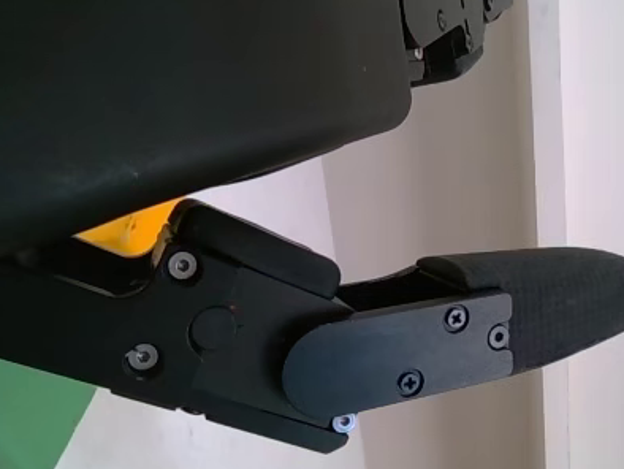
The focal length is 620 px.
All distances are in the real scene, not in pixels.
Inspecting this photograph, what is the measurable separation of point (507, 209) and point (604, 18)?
20.4 cm

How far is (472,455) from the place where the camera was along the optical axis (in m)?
0.659

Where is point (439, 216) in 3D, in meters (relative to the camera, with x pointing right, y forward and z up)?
(0.123, 0.592, 0.017)

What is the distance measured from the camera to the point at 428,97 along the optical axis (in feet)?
1.845

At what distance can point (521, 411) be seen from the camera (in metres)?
0.642

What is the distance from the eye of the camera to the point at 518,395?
2.087 feet

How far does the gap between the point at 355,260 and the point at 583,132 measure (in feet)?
0.860

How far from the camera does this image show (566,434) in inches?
24.10

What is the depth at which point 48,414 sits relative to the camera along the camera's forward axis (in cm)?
16.0

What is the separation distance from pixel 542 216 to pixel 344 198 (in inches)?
7.28

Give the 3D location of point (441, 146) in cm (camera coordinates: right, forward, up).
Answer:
(12.0, 57.3, 8.1)

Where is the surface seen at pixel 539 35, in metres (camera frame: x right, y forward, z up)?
(0.190, 0.511, 0.166)

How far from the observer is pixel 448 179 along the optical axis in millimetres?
582

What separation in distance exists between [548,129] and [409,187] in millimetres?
135

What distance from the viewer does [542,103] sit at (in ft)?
1.746

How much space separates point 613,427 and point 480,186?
1.185 ft

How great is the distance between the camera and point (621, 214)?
2.075 feet

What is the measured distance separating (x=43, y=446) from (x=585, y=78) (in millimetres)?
586
